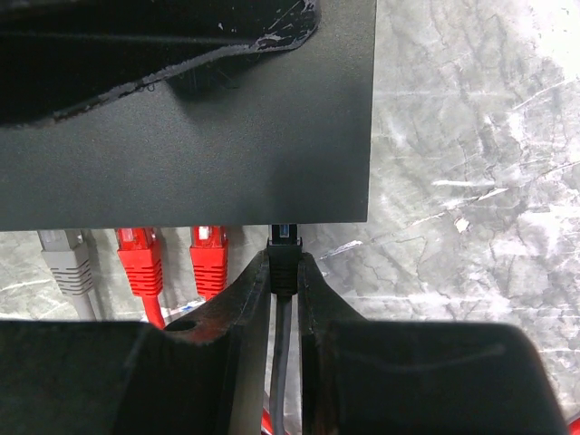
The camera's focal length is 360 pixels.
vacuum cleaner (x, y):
Vacuum cleaner not visible.
pixel of the grey plug:
(65, 259)
the point at (246, 180) to the point at (182, 188) dist:
0.8 inches.
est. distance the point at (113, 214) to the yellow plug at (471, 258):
Not in the image.
